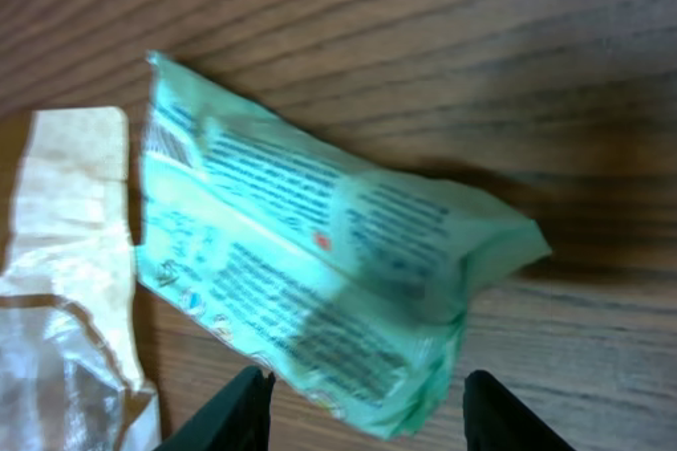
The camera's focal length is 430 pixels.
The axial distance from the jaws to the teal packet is 2 cm.
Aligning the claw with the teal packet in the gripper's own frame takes 1 cm to the left and 2 cm up.
